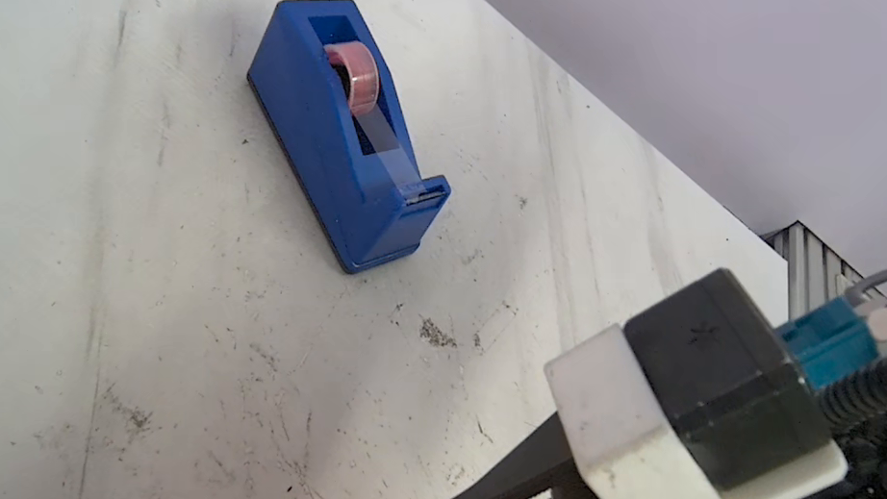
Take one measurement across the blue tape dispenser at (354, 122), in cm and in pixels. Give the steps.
True span ≈ 7.8 cm
Opposite edges: (286, 157), (398, 101)
Apparent span = √((398 - 286)² + (157 - 101)²) = 125 px
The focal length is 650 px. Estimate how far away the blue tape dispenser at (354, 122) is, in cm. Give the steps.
Depth = focal length · true span / apparent span = 650 · 7.8 / 125 = 40.6 cm
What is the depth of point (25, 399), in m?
0.294
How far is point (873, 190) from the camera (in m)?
0.684
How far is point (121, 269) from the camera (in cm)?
34.1
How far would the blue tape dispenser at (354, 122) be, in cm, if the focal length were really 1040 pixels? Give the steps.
Depth = focal length · true span / apparent span = 1040 · 7.8 / 125 = 64.9 cm
